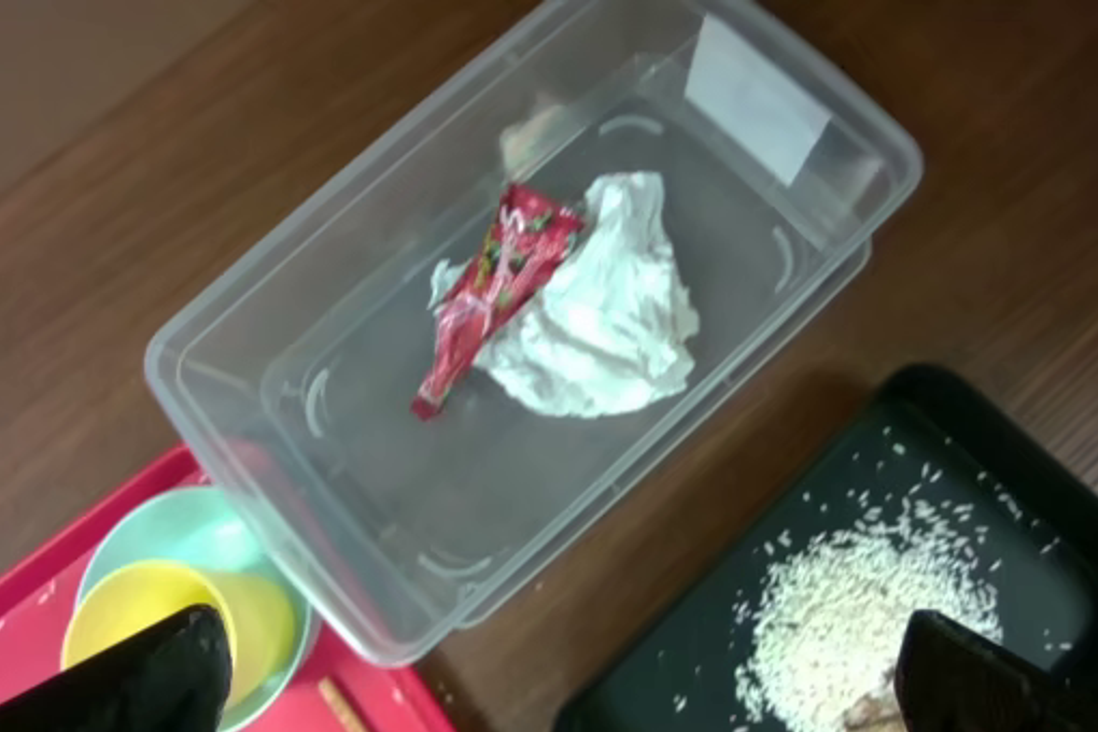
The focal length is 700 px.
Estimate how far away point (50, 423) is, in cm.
41.8
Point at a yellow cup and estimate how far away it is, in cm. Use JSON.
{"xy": [149, 588], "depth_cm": 33.1}
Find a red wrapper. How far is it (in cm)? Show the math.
Pixel: (528, 244)
Edges: (423, 416), (549, 201)
Size in pixels = sqrt((549 - 423)**2 + (416 - 201)**2) = 249 px
Real size ~ 13.7 cm
Depth = focal length * real size / size in pixels = 700 * 13.7 / 249 = 38.5 cm
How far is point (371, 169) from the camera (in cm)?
32.9
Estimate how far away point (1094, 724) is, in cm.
6.4
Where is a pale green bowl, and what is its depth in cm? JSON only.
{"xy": [184, 528], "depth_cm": 37.0}
